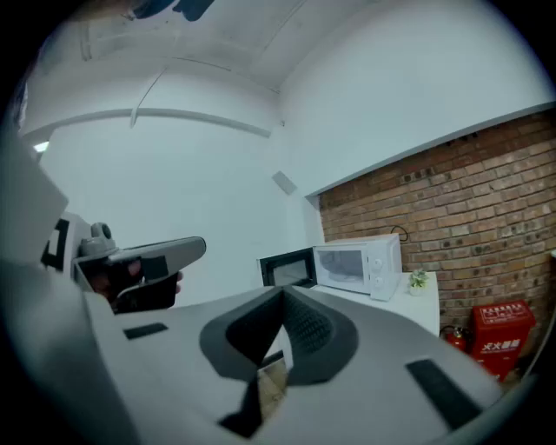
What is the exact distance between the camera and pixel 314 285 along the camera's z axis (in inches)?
28.62

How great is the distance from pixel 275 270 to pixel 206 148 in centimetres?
102.1

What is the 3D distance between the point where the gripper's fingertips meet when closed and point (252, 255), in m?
0.874

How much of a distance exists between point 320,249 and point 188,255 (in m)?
0.687

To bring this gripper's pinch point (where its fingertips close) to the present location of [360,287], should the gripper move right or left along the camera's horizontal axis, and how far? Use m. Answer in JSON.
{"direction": "right", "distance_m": 0.394}

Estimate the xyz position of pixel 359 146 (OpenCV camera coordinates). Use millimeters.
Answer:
(470, -455, 653)

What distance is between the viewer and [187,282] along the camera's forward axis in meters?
0.665

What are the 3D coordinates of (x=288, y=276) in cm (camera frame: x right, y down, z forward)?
(4.2, 28.2, 64.9)

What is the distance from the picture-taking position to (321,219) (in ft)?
3.785

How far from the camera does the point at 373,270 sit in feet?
1.448

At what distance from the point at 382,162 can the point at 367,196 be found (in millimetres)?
256

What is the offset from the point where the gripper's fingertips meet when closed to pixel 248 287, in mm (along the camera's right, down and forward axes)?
(-222, 414, 768)

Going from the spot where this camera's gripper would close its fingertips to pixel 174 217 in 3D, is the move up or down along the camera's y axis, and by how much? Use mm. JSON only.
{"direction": "up", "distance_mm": 82}

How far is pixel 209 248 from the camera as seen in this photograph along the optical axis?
78.2cm

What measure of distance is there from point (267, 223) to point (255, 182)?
0.355 meters

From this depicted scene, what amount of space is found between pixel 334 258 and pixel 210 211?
91.7 centimetres

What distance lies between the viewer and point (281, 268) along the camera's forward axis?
0.625 m

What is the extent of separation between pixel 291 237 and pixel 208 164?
89.9 cm

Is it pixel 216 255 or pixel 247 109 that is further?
pixel 247 109

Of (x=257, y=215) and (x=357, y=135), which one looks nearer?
(x=357, y=135)

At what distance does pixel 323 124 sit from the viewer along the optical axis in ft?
2.731

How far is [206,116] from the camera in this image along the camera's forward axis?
34.15 inches

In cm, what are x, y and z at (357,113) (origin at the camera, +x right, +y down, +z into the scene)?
(47.8, -68.0, 60.7)

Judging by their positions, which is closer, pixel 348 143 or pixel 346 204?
pixel 348 143

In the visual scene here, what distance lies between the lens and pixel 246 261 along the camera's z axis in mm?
903
